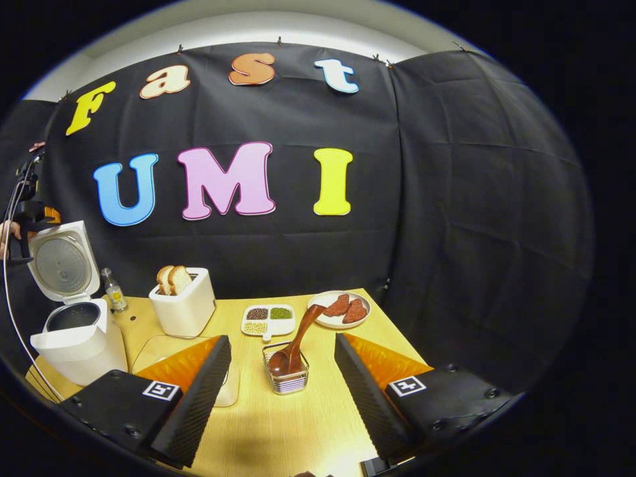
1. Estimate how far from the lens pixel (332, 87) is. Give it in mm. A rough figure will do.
707 mm
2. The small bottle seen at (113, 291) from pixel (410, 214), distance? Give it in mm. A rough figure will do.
1263 mm
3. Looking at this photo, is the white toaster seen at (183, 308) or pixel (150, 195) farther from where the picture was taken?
pixel (150, 195)
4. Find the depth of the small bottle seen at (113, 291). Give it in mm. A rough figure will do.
444 mm
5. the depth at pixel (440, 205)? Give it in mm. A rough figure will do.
775 mm
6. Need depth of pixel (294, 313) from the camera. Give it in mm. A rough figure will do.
602 mm
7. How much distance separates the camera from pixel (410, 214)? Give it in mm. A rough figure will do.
916 mm
